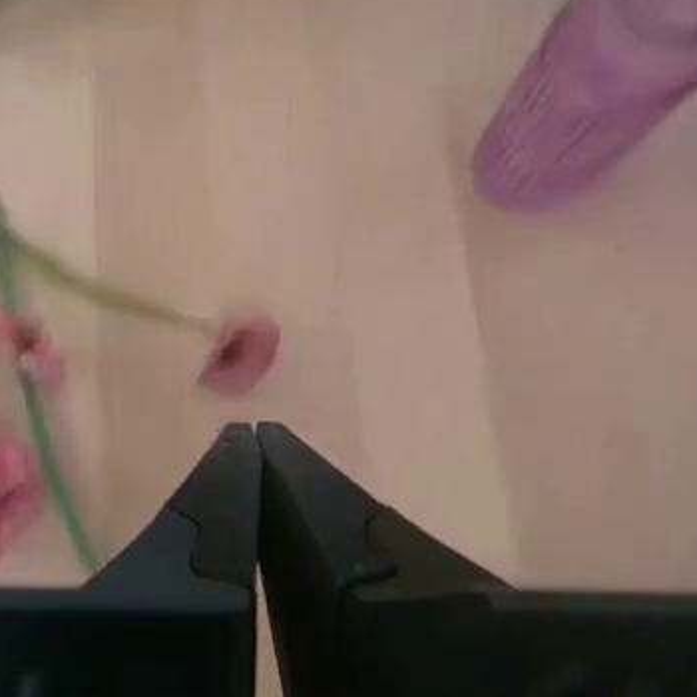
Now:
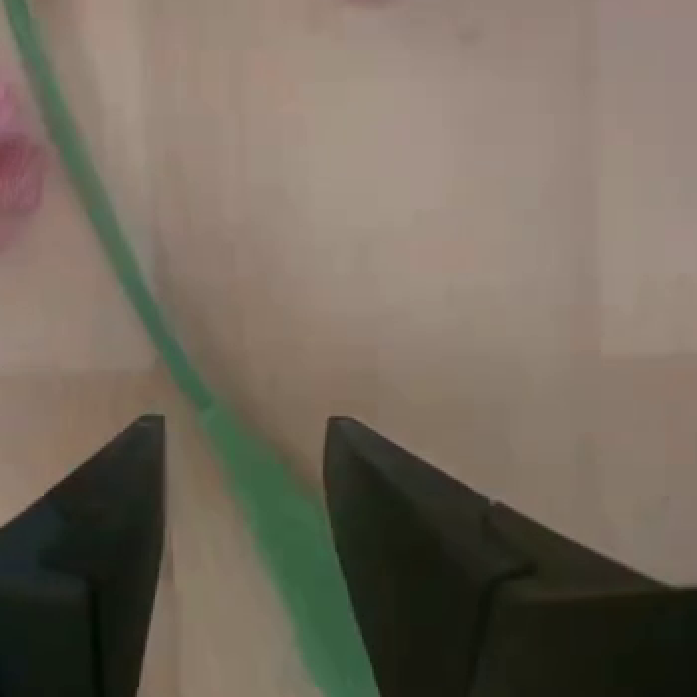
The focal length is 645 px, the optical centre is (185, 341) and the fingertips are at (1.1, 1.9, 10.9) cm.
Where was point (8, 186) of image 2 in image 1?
[21, 507]
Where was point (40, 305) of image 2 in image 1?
[35, 575]
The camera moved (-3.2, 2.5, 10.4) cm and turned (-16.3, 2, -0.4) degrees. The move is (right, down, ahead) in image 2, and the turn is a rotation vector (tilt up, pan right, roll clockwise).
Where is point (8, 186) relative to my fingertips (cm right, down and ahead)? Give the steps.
Match in image 1: (21, 507)
Lens distortion: small
With the camera's turn undone = (21, 507) rotated by (16.3, -2, 0.4) degrees = (2, 319)
Disparity in y = 319 − 186 = 133 px
Pixels from centre = 319 − 341 = -22 px
Depth = (focal length × move down − pixels from centre × move ahead) / disparity = (645 × 2.5 − (-22) × 10.4) / 133 = (1612.5 − (-228.8)) / 133 = 1841.3 / 133 = 13.8 cm
Right of the camera = (x − centre x) × depth / focal length = (8 − 185) × 13.8 / 645 = -3.8 cm
Down from the camera = (y − centre y) × depth / focal length = (186 − 341) × 13.8 / 645 = -3.3 cm
From the fingertips = (right, down, depth) − fingertips = (-3.8, -3.3, 13.8) − (1.1, 1.9, 10.9) = (-4.9, -5.2, 2.9) cm
Is that point where the fingertips would close? no
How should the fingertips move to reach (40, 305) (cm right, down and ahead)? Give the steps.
Match in image 1: (35, 575)
Lens distortion: small
With the camera's turn undone = (35, 575) rotated by (16.3, -2, 0.4) degrees = (19, 382)
Disparity in y = 382 − 305 = 77 px
Pixels from centre = 382 − 341 = 41 px
Depth = (focal length × move down − pixels from centre × move ahead) / disparity = (645 × 2.5 − 41 × 10.4) / 77 = (1612.5 − 426.4) / 77 = 1186.1 / 77 = 15.4 cm
Right of the camera = (x − centre x) × depth / focal length = (40 − 185) × 15.4 / 645 = -3.5 cm
Down from the camera = (y − centre y) × depth / focal length = (305 − 341) × 15.4 / 645 = -0.9 cm
From the fingertips = (right, down, depth) − fingertips = (-3.5, -0.9, 15.4) − (1.1, 1.9, 10.9) = (-4.6, -2.8, 4.5) cm
Is that point where the fingertips would close? no
